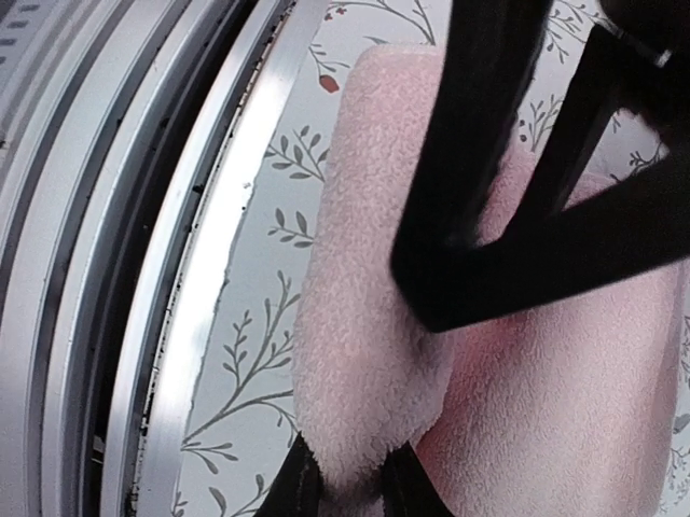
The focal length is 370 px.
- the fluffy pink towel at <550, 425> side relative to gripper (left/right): Right.
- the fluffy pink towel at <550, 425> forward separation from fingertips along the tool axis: 0.9 cm.
